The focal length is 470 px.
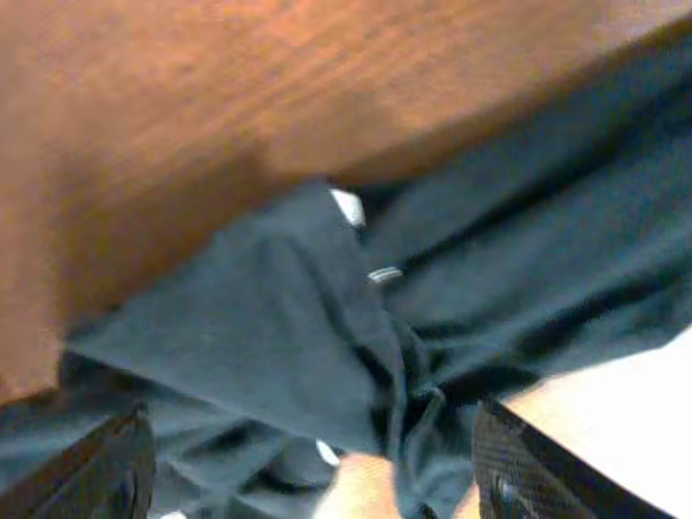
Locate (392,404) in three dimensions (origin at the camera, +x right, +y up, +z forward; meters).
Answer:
(0.022, -0.069, 0.225)

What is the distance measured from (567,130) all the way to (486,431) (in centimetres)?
16.3

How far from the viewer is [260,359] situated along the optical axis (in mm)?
211

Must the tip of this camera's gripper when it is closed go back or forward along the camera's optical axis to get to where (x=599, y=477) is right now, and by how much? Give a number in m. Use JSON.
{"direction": "back", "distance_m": 0.030}

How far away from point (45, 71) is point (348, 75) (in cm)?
13.7

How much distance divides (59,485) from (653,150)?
23.6 cm

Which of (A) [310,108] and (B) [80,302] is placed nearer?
(A) [310,108]

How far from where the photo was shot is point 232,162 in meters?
0.214

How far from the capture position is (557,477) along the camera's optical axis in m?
0.065

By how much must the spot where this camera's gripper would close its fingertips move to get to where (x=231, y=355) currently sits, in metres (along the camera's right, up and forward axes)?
(-0.045, -0.009, 0.114)

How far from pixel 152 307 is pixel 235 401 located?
0.057 meters

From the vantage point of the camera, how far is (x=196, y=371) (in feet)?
0.673

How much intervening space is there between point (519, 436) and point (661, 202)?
0.579 ft

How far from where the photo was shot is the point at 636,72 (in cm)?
20.3

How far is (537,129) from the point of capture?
0.685 feet

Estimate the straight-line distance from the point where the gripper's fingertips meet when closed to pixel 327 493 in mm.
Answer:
196

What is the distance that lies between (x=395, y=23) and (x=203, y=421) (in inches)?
7.81

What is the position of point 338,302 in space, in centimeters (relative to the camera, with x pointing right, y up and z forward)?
(-0.4, -1.9, 21.6)

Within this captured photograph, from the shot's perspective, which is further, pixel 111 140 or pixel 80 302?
pixel 80 302

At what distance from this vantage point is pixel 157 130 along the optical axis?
21.0 cm

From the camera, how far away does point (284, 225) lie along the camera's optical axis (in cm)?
21.0

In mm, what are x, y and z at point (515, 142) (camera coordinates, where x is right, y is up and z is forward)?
(74, 52, 210)

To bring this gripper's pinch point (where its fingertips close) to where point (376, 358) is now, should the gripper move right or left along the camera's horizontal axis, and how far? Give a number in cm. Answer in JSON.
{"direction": "right", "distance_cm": 2.1}

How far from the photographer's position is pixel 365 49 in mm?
201
